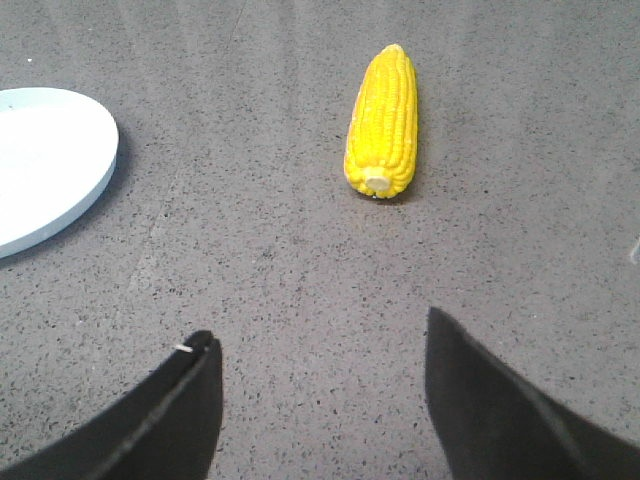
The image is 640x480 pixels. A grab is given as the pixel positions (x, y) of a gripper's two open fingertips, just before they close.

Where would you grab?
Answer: [[341, 119], [426, 124]]

